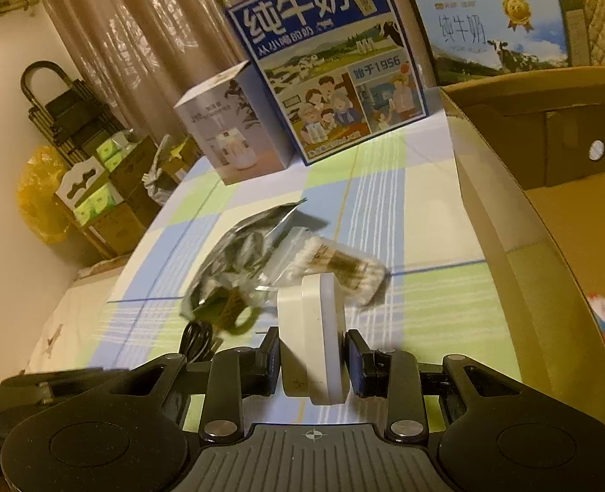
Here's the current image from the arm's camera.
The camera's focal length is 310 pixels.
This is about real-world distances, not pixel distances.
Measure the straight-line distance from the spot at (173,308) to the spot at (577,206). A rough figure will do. 490 mm
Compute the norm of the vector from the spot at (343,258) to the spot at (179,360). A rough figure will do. 207 mm
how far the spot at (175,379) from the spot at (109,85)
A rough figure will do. 2117 mm
